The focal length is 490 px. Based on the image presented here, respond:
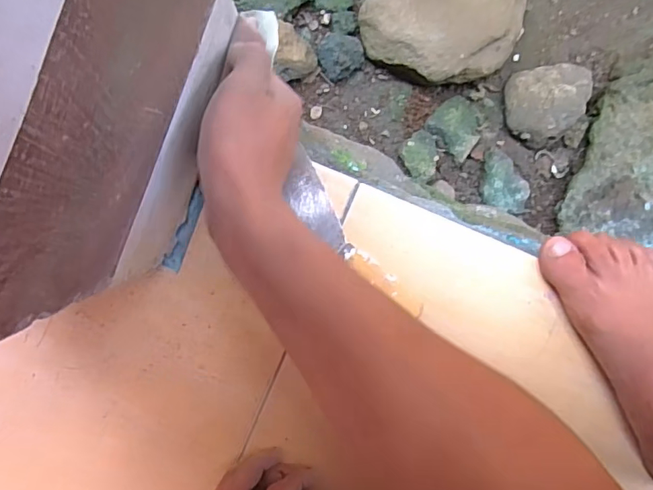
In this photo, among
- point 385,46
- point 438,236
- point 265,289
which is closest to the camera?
point 265,289

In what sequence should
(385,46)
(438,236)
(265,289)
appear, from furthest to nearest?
(385,46)
(438,236)
(265,289)

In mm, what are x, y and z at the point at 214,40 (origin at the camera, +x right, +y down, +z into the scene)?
(-69, -126, 301)

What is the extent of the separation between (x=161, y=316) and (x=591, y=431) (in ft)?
1.217

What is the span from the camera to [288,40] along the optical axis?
746mm

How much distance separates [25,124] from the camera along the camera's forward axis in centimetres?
14.2

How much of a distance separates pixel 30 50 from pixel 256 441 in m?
0.367

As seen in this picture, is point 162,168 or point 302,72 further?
point 302,72

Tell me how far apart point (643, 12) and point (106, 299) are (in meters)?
0.960

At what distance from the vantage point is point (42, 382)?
0.411 metres

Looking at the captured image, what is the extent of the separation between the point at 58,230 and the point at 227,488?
0.932 feet

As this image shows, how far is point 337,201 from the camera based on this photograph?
40.4 cm

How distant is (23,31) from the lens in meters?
0.125

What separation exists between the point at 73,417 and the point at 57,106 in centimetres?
35.0

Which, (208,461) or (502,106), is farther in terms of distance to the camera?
(502,106)

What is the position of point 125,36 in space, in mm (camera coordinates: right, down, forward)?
(-77, -80, 184)

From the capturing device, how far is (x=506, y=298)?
1.365 feet

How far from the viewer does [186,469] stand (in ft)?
1.408

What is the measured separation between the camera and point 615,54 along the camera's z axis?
2.876 ft

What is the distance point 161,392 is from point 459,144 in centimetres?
59.6

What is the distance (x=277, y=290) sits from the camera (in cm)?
26.5

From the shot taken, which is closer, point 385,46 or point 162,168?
point 162,168

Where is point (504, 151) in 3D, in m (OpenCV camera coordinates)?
(0.290, -0.154, 0.839)
